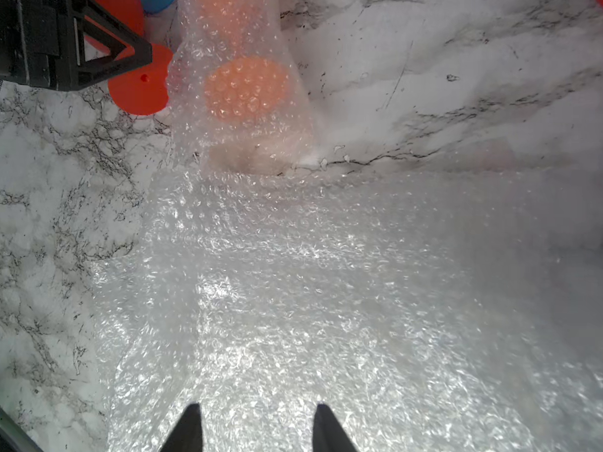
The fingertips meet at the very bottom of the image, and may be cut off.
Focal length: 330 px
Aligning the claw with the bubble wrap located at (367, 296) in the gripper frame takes 7.8 cm to the right and 5.7 cm down.
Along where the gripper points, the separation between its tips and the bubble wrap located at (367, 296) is 13.8 cm.
